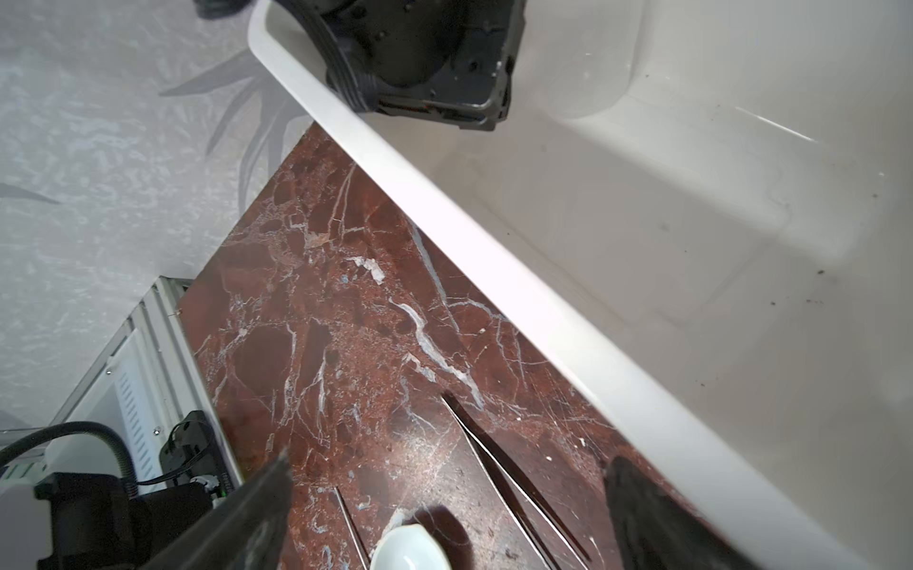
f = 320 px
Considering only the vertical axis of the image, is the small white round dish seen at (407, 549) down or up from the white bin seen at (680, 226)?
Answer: down
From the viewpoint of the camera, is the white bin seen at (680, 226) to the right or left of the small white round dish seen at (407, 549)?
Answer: right
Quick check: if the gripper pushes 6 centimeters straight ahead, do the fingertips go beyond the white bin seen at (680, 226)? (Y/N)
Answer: N
